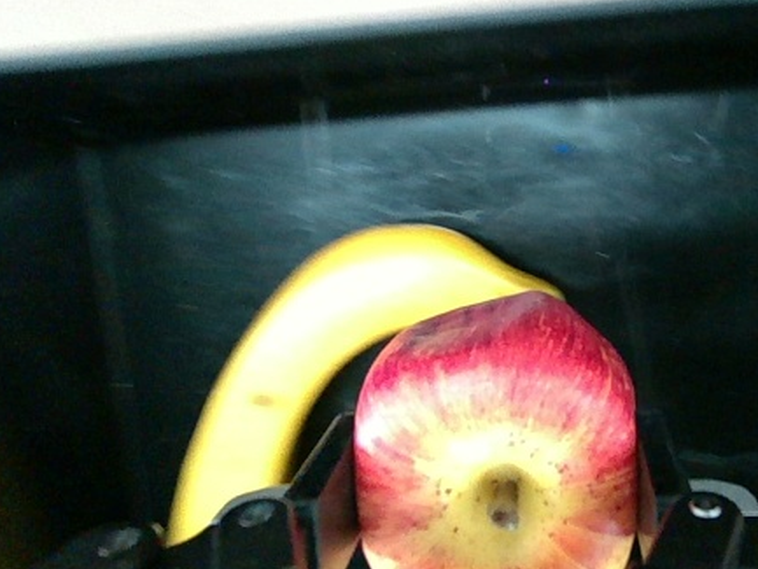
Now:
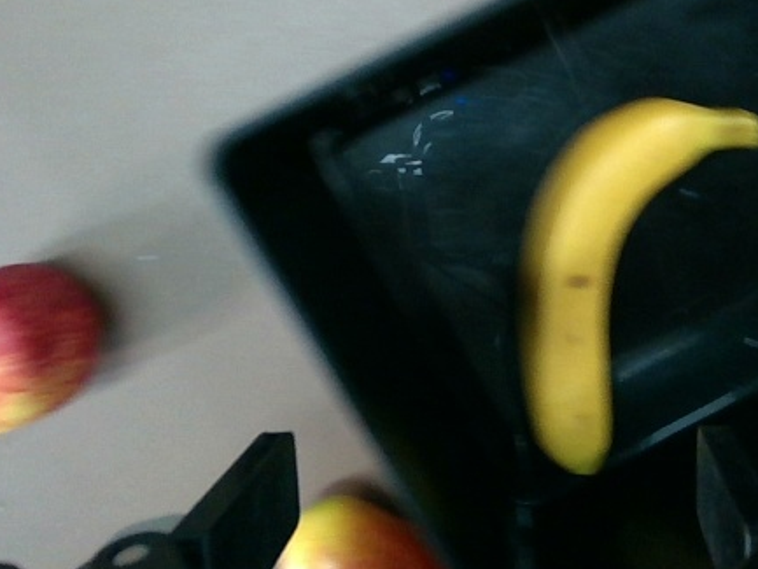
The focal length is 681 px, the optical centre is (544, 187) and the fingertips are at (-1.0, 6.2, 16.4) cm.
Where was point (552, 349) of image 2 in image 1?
[211, 461]
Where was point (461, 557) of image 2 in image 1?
out of view
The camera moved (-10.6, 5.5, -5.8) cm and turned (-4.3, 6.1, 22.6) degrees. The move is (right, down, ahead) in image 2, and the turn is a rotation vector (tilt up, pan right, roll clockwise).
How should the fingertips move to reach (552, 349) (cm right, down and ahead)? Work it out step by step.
Match in image 1: (211, 461)
Lens distortion: small
With the camera's turn undone = (211, 461) rotated by (4.3, -6.1, -22.6) degrees = (258, 538)
Disparity in x = 258 - 552 = -294 px
Pixels from centre = 258 - 544 = -286 px
Depth = (focal length * move right - pixels from centre * move ahead) / disparity = (681 * (-10.6) - (-286) * (-5.8)) / (-294) = (-7218.6 - 1658.8) / (-294) = -8877.4 / (-294) = 30.2 cm
Right of the camera = (x - centre x) * depth / focal length = (552 - 544) * 30.2 / 681 = 0.4 cm
Down from the camera = (y - centre y) * depth / focal length = (349 - 187) * 30.2 / 681 = 7.2 cm
From the fingertips = (right, down, depth) - fingertips = (0.4, 7.2, 30.2) - (-1.0, 6.2, 16.4) = (1.4, 1.0, 13.8) cm
Between the fingers? no
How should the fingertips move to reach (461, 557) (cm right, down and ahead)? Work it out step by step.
Match in image 1: out of view, so can't triangulate
Depth ≈ 25.0 cm
Right of the camera = (x - centre x) * depth / focal length = (461 - 544) * 25.0 / 681 = -3.0 cm
Down from the camera = (y - centre y) * depth / focal length = (557 - 187) * 25.0 / 681 = 13.6 cm
From the fingertips = (right, down, depth) - fingertips = (-3.0, 13.6, 25.0) - (-1.0, 6.2, 16.4) = (-2.0, 7.4, 8.6) cm
Between the fingers? no
